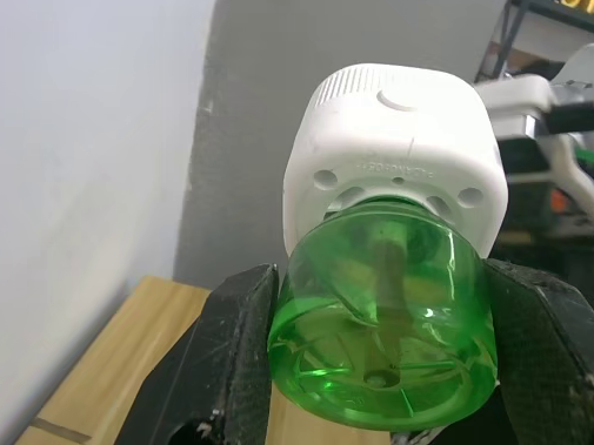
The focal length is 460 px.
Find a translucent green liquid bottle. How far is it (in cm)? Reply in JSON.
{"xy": [382, 331], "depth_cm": 8.0}
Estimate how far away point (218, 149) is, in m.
0.683
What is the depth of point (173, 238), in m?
0.725
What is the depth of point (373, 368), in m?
0.086
